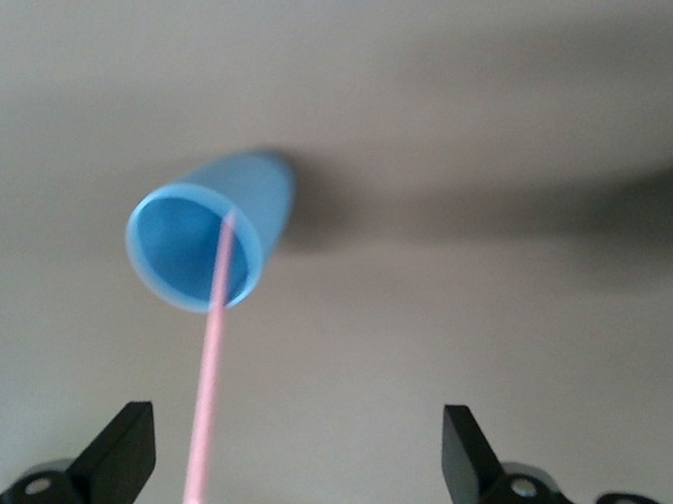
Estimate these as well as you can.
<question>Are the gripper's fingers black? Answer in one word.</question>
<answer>Yes</answer>
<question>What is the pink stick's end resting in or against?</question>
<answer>The blue cup</answer>
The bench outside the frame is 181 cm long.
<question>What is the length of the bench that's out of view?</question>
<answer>181 cm</answer>
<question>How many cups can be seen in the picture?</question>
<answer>There is one cup.</answer>
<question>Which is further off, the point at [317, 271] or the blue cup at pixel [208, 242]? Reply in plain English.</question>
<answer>That would be the point at [317, 271].</answer>
